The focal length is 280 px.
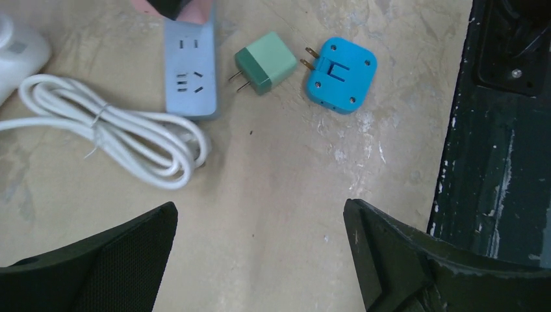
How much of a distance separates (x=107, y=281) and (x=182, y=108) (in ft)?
0.590

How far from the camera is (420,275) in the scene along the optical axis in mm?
74

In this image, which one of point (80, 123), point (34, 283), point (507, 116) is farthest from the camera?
point (507, 116)

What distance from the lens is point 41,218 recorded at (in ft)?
0.824

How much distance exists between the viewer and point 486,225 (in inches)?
10.84

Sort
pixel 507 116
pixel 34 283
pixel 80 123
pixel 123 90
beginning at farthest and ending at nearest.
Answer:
pixel 507 116, pixel 123 90, pixel 80 123, pixel 34 283

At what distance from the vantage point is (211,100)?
0.795 feet

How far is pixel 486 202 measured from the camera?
10.93 inches

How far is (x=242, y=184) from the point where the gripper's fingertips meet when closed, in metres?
0.122

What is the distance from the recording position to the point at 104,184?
0.844 feet

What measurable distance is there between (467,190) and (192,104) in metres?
0.279

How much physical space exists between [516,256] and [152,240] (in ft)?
1.090

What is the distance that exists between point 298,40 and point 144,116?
0.164 m

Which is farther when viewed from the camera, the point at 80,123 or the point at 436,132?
the point at 436,132

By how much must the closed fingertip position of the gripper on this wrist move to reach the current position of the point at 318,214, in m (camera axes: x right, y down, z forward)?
(0.045, 0.030, 0.122)

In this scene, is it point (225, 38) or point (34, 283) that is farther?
point (225, 38)

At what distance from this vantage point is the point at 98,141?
23.6 centimetres

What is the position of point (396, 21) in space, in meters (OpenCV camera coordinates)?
(0.123, -0.144, 0.291)

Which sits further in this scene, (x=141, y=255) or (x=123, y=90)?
(x=123, y=90)

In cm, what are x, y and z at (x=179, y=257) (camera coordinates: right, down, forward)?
(-9.3, 9.1, 25.7)

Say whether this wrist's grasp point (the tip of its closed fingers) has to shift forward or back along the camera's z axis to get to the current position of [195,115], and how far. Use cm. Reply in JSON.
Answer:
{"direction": "forward", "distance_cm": 9.2}

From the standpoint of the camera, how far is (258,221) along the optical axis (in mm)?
265

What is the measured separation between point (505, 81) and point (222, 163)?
0.299 m

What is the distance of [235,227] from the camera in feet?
0.864

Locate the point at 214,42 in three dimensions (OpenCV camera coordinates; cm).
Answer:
(-5.8, -10.3, 24.7)

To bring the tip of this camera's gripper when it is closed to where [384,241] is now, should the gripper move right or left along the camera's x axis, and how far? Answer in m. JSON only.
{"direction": "right", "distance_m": 0.045}

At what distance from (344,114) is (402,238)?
0.202 meters
